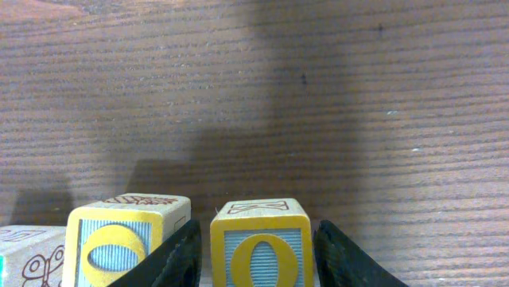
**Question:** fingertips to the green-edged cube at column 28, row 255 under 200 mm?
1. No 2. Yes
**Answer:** 2

